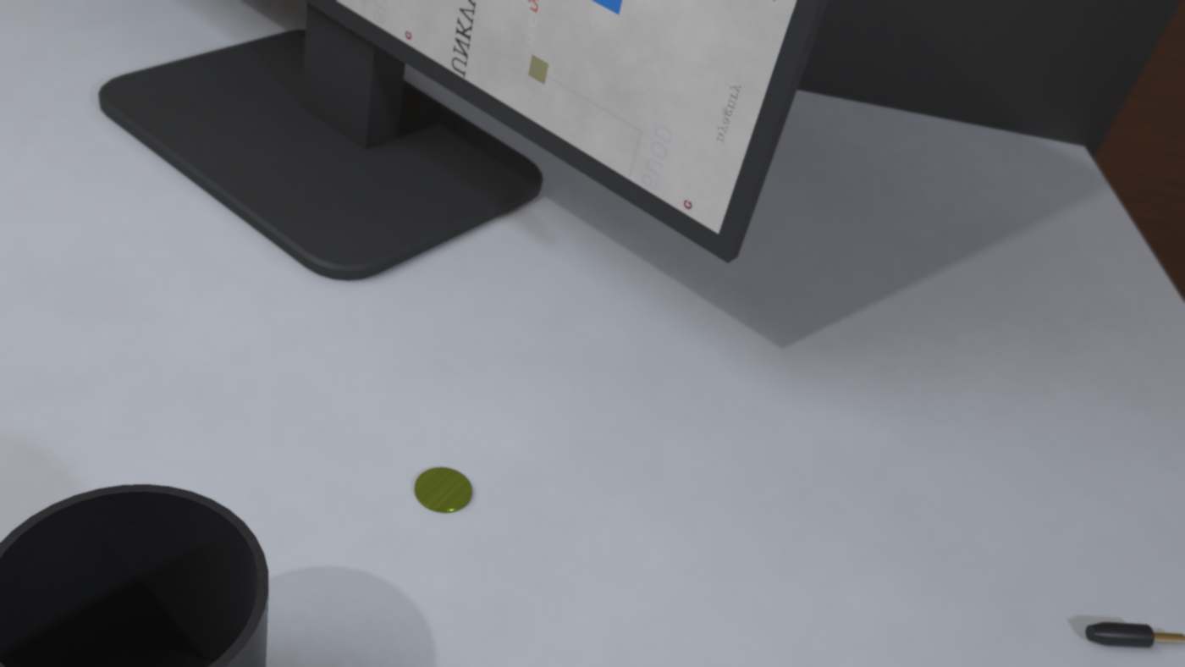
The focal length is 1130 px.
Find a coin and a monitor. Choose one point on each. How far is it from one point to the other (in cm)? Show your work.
Coin: at (443, 490), depth: about 47.6 cm
Monitor: at (438, 175), depth: about 64.4 cm
Offset in the image plane: about 15.8 cm
Depth offset = 64.4 - 47.6 = 16.8 cm
Distance = sqrt(offset in the image plane^2 + depth offset^2) = sqrt(15.8^2 + 16.8^2) = 23.1 cm
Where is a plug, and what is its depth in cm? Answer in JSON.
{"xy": [1128, 635], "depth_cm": 48.3}
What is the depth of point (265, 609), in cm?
31.9
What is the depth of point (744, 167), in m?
0.48
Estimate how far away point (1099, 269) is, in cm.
73.6
